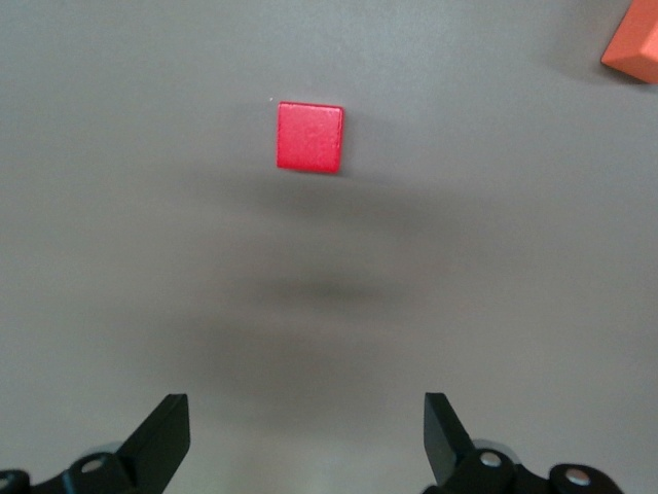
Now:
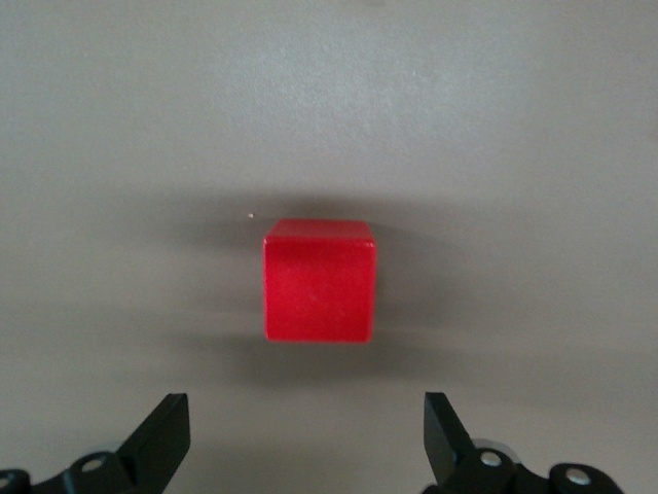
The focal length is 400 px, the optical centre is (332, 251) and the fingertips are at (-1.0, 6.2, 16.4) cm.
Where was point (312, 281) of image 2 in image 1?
[305, 130]
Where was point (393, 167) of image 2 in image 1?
[363, 71]
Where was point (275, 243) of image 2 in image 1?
[284, 106]
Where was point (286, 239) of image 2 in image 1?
[291, 104]
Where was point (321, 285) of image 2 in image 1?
[310, 133]
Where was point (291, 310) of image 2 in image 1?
[292, 148]
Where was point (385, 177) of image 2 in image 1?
[357, 77]
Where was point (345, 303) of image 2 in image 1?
[324, 145]
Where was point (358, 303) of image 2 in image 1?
[331, 145]
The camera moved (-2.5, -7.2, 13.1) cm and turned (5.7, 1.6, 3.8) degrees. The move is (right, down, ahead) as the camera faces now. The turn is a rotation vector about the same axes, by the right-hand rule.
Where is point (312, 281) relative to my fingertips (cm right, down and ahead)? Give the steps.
In image 1: (305, 130)
Lens distortion: small
Without the rotation = (305, 130) rotated by (-5.7, -1.6, -3.8) degrees = (288, 174)
Disparity in y = 174 - 281 = -107 px
Pixels from centre = 174 - 251 = -77 px
Depth = (focal length * move down - pixels from centre * move ahead) / disparity = (400 * (-7.2) - (-77) * 13.1) / (-107) = (-2880 - (-1008.7)) / (-107) = -1871.3 / (-107) = 17.5 cm
Right of the camera = (x - centre x) * depth / focal length = (312 - 332) * 17.5 / 400 = -0.9 cm
Down from the camera = (y - centre y) * depth / focal length = (281 - 251) * 17.5 / 400 = 1.3 cm
From the fingertips = (right, down, depth) - fingertips = (-0.9, 1.3, 17.5) - (-1.0, 6.2, 16.4) = (0.1, -4.9, 1.1) cm
Would closing now pinch that exact spot? no
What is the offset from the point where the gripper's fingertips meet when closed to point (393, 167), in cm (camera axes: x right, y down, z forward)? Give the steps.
In image 1: (363, 71)
Lens distortion: small
Without the rotation = (363, 71) rotated by (-5.7, -1.6, -3.8) degrees = (341, 116)
Disparity in x = 341 - 393 = -52 px
Pixels from centre = 341 - 332 = 9 px
Depth = (focal length * move right - pixels from centre * move ahead) / disparity = (400 * (-2.5) - 9 * 13.1) / (-52) = (-1000 - 117.9) / (-52) = -1117.9 / (-52) = 21.5 cm
Right of the camera = (x - centre x) * depth / focal length = (393 - 332) * 21.5 / 400 = 3.3 cm
Down from the camera = (y - centre y) * depth / focal length = (167 - 251) * 21.5 / 400 = -4.5 cm
From the fingertips = (right, down, depth) - fingertips = (3.3, -4.5, 21.5) - (-1.0, 6.2, 16.4) = (4.3, -10.7, 5.1) cm
Would closing now pinch that exact spot? no
